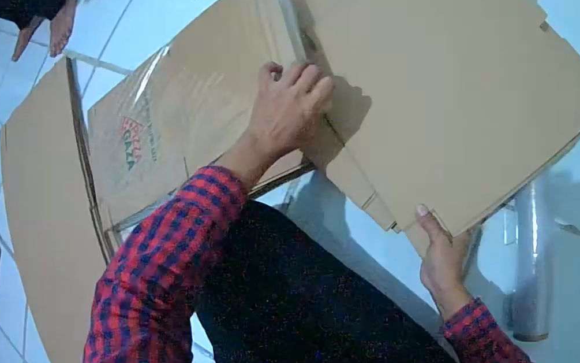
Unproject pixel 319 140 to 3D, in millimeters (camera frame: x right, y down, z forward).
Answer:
(43, -59, 513)

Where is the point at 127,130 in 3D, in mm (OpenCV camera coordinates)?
(-319, -93, 639)

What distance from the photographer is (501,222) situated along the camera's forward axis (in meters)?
0.508

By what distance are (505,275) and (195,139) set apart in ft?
1.777

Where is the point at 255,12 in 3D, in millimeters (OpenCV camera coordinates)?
(-57, -254, 496)

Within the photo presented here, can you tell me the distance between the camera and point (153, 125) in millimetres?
599

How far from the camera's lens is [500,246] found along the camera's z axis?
503 millimetres

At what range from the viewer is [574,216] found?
1.458ft

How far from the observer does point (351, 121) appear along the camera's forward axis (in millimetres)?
495

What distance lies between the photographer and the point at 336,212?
0.576 m

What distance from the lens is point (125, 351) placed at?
0.217m

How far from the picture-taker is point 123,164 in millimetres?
635

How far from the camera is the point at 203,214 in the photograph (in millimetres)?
335
